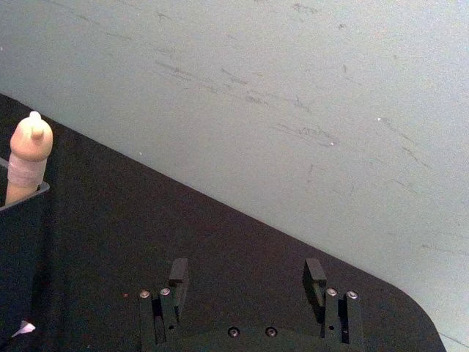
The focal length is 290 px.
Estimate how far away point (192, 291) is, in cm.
29.2
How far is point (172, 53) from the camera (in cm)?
39.8
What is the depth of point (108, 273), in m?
0.28
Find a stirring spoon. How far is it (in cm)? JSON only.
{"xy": [28, 151], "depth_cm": 13.8}
